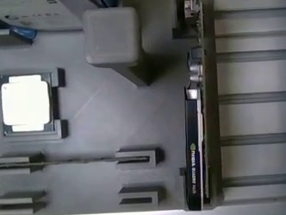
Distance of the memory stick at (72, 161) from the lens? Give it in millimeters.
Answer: Maybe 320 millimeters.
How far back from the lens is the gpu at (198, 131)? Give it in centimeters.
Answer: 23.9 centimeters.
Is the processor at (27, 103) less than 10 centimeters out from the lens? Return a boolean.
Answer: false
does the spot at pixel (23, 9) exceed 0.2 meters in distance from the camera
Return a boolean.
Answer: true
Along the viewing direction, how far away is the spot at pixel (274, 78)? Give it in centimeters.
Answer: Approximately 31.0 centimeters.
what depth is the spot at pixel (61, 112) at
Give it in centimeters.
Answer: Close to 32.6 centimeters.
